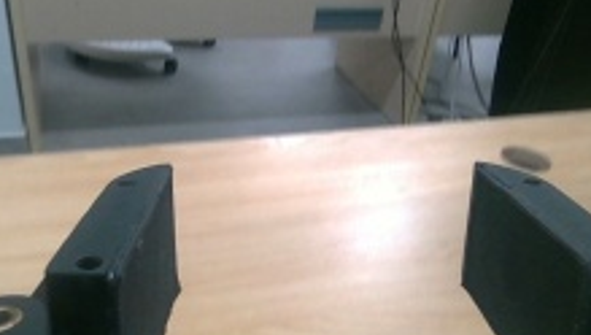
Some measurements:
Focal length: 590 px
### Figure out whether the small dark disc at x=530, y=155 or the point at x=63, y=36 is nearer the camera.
small dark disc at x=530, y=155

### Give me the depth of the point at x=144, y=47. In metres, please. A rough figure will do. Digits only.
2.0

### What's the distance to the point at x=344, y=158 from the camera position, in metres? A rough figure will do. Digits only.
0.5

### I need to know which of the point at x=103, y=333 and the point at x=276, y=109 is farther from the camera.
point at x=276, y=109

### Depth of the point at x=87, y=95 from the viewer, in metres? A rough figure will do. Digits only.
1.8

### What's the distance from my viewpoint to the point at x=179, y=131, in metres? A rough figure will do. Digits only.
1.7

